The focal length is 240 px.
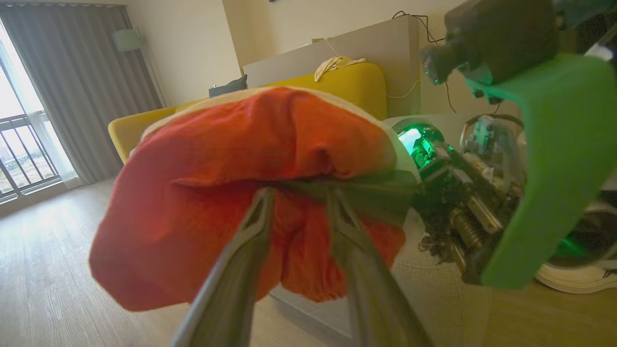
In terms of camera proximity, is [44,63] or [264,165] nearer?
[264,165]

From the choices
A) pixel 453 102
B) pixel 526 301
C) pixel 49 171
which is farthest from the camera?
pixel 49 171

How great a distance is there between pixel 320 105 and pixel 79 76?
363.4cm

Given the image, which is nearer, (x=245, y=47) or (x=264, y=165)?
(x=264, y=165)

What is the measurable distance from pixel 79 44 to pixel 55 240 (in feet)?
7.537

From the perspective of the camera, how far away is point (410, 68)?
4.453 ft

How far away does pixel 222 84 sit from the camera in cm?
240.1

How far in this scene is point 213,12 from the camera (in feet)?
6.869

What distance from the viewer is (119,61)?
2799 mm

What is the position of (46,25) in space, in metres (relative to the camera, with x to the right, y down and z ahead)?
(-2.700, -1.470, 2.266)

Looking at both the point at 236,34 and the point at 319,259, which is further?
the point at 236,34

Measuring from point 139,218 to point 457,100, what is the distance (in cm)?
178.6

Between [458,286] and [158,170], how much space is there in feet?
1.394

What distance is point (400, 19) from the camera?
1292 millimetres

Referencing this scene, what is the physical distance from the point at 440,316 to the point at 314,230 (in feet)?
1.212

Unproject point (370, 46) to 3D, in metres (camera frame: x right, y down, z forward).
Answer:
(0.384, -0.729, 1.425)

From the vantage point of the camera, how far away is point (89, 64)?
8.494 feet

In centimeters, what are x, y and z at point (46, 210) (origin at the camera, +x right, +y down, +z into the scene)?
(-240.1, 39.8, 207.9)

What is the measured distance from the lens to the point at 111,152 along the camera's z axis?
2.803 meters

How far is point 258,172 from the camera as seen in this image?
0.112 metres

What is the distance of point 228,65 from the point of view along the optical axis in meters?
2.248

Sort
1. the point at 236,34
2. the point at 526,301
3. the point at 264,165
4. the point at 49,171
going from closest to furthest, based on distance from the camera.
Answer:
the point at 264,165, the point at 526,301, the point at 236,34, the point at 49,171

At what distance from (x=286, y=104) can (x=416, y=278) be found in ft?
1.224
